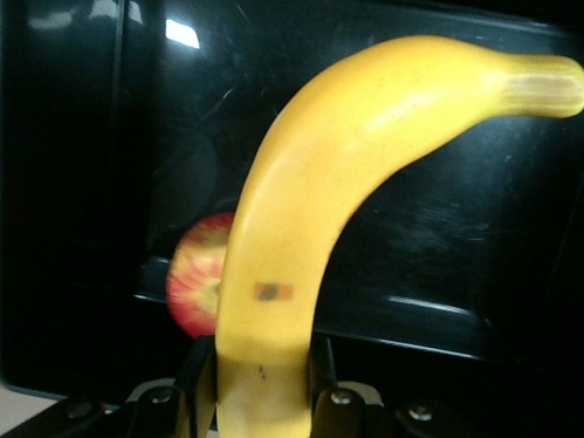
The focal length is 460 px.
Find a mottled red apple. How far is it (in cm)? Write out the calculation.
Location: (199, 291)
Edges: (186, 333), (205, 218)
Size in the image = sqrt((205 - 186)^2 + (333 - 218)^2) = 117 px
Physical size: about 6.7 cm
Depth = focal length * physical size / size in the image = 460 * 6.7 / 117 = 26.3 cm
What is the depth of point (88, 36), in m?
0.241
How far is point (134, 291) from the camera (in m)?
0.315
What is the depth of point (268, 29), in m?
0.270
